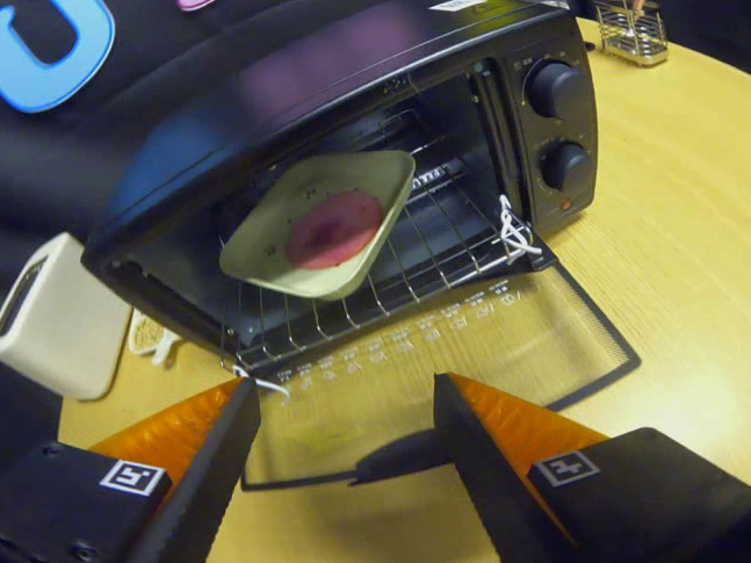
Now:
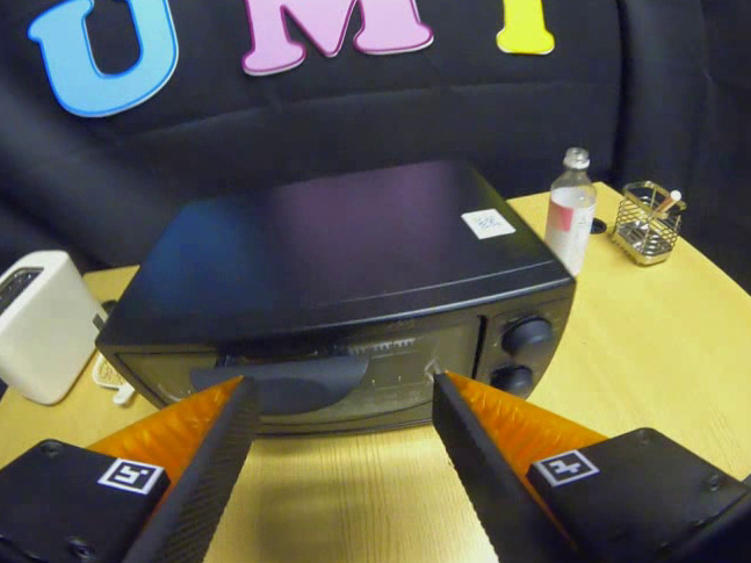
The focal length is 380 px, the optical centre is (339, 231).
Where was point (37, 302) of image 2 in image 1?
[48, 286]
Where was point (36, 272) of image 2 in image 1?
[42, 262]
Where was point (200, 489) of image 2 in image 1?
on the gripper
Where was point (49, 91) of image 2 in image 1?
[1, 102]
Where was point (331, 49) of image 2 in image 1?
out of view
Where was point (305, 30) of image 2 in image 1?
out of view
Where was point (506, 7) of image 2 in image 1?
out of view
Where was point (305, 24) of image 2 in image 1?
out of view
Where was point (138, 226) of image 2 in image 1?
hidden
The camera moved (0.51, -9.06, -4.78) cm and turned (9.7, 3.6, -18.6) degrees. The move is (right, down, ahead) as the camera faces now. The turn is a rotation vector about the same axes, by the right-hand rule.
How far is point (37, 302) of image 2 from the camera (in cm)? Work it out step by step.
Same point in image 1: (48, 286)
Lens distortion: too large to triangulate
Estimated depth ≈ 36.7 cm
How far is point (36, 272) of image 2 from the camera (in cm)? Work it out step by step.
Same point in image 1: (42, 262)
Lens distortion: too large to triangulate
Estimated depth ≈ 41.2 cm
